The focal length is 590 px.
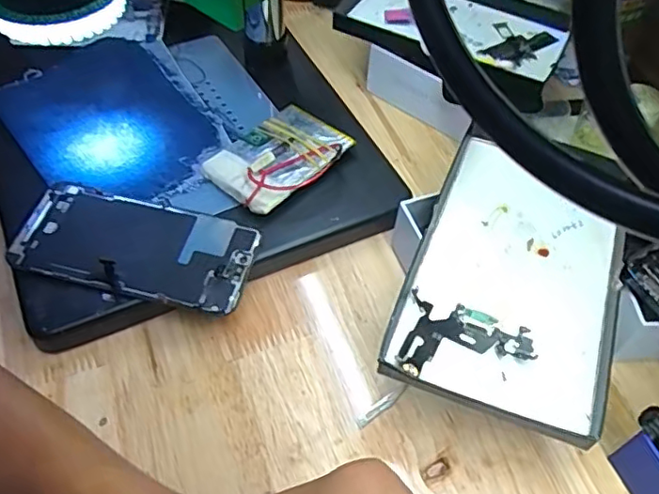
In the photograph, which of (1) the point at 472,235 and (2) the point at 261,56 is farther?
(2) the point at 261,56

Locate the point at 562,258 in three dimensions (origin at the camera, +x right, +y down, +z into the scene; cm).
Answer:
(13.9, 0.7, 34.9)

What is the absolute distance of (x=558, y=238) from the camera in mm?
358

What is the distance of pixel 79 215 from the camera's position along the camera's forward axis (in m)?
0.377

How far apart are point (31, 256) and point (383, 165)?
250 millimetres

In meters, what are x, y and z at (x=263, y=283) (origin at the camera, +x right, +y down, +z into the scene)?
(-0.043, 0.024, 0.385)

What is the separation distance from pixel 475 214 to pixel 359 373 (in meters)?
0.121

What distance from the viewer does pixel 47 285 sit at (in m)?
0.354

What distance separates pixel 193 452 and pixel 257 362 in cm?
6.1

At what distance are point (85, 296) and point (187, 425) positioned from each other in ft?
0.317

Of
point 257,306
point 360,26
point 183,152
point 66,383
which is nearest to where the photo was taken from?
point 66,383

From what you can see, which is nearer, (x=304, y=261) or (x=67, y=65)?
(x=304, y=261)

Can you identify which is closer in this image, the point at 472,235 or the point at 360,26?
the point at 472,235

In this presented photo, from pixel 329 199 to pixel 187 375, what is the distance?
0.482 ft

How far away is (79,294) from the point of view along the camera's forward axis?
0.349 meters

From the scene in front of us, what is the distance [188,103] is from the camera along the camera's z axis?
445mm

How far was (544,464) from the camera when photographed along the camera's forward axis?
32.4 cm

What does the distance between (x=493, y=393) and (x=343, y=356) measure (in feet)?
0.316

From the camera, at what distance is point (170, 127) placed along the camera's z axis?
0.429 meters

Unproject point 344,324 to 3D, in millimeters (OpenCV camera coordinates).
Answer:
(10, 49, 371)

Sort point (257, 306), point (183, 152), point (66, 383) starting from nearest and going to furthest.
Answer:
point (66, 383), point (257, 306), point (183, 152)

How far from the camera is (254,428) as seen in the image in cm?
32.9

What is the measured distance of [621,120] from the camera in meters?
0.086
